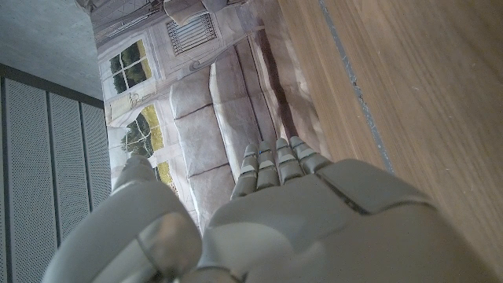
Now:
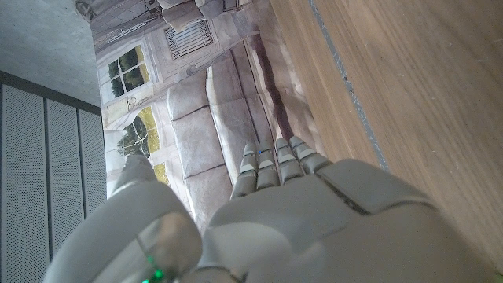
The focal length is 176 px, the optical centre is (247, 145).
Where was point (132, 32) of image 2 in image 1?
[133, 26]
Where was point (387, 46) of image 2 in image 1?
[402, 57]
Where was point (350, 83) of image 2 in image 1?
[360, 89]
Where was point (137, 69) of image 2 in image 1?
[139, 64]
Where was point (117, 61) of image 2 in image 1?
[119, 56]
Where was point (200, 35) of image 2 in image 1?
[202, 30]
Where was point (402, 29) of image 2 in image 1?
[419, 41]
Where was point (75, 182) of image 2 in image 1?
[80, 177]
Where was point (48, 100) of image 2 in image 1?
[50, 93]
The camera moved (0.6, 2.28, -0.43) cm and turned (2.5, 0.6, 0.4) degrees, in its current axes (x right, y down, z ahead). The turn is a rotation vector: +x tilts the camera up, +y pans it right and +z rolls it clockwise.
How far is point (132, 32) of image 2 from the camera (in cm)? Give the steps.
In image 1: (133, 26)
Lens distortion: small, but non-square pixels can throw off triangulation
Estimated depth ≈ 79.8 cm
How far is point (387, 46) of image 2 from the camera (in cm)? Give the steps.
In image 1: (402, 57)
Lens distortion: small, but non-square pixels can throw off triangulation
Estimated depth ≈ 20.2 cm
